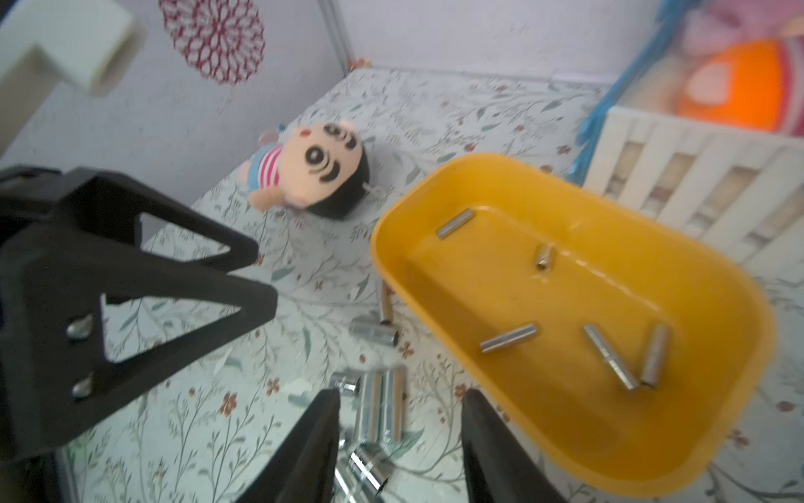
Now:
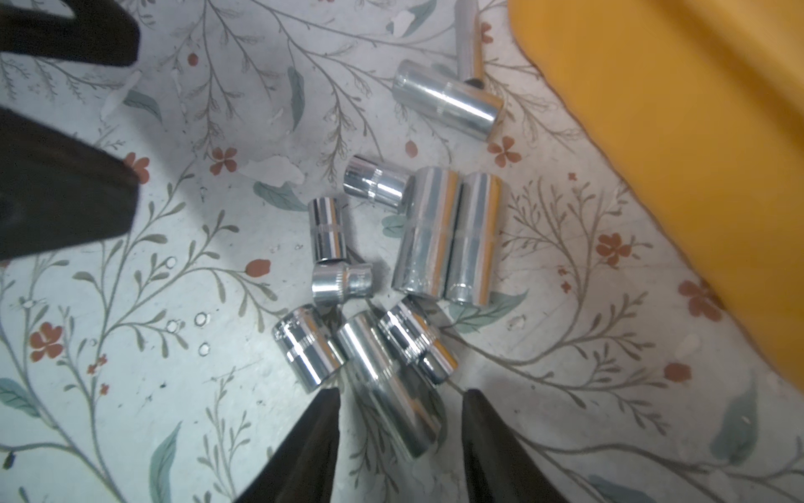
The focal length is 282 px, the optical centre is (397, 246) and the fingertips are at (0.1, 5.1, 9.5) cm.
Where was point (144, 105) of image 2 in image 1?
[234, 363]
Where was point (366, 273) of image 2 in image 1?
[343, 436]
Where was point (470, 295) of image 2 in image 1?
[388, 437]
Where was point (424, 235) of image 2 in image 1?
[365, 410]
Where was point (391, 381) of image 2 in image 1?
[357, 494]
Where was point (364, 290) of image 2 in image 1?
[343, 445]
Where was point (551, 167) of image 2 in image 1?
[428, 354]
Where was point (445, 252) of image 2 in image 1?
[377, 416]
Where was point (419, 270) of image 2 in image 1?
[364, 429]
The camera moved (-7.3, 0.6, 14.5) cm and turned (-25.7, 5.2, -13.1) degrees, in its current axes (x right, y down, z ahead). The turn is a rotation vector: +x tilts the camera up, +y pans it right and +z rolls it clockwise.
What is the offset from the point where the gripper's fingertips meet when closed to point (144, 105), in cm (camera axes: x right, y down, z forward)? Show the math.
In image 1: (234, 363)
Lens distortion: small, but non-square pixels can throw off triangulation
Depth ≈ 14.9 cm
Right of the camera ≈ -13.5 cm
Down from the camera ≈ -7.0 cm
From the fingertips = (right, down, depth) - fingertips = (-13.5, -7.0, 14.9) - (0.1, 5.1, 9.5) = (-13.6, -12.1, 5.4) cm
Would closing now pinch that exact spot? no
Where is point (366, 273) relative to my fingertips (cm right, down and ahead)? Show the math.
In image 1: (343, 436)
Lens distortion: small
With the camera's turn undone = (343, 436) rotated by (25.7, -5.2, 13.1) degrees = (303, 274)
Disparity in x = 303 - 366 = -63 px
Pixels from centre = 303 - 397 = -94 px
Depth = (focal length * move right - pixels from centre * move ahead) / disparity = (282 * (-7.3) - (-94) * 14.5) / (-63) = (-2058.6 - (-1363)) / (-63) = -695.6 / (-63) = 11.0 cm
Right of the camera = (x - centre x) * depth / focal length = (366 - 397) * 11.0 / 282 = -1.2 cm
Down from the camera = (y - centre y) * depth / focal length = (273 - 246) * 11.0 / 282 = 1.1 cm
From the fingertips = (right, down, depth) - fingertips = (-1.2, 1.1, 11.0) - (0.1, 5.1, 9.5) = (-1.3, -4.0, 1.5) cm
Would closing now pinch that exact spot? no
